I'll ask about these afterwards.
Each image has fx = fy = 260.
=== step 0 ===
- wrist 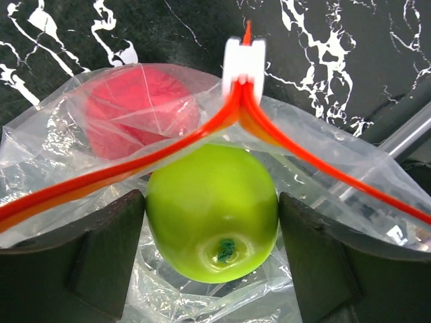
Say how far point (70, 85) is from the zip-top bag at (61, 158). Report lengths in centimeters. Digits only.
5.8

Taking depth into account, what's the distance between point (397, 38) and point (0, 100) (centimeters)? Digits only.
35.5

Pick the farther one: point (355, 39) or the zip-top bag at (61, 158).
point (355, 39)

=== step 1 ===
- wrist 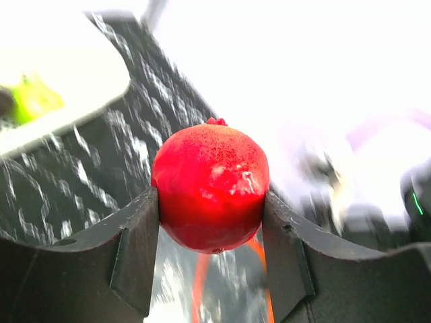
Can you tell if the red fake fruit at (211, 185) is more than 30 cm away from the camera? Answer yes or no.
no

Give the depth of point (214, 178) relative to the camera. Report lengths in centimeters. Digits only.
12.6

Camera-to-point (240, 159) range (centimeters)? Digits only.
13.2

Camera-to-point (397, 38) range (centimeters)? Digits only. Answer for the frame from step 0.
25.7

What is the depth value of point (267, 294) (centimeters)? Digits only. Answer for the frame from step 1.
55.3

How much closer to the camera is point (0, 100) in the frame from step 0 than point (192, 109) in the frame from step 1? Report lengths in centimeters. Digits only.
50.3

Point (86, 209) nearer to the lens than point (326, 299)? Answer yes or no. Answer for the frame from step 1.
no

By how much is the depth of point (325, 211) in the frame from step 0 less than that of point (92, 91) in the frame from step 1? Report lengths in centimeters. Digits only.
25.8

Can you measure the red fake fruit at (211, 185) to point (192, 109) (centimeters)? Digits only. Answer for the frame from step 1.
59.7

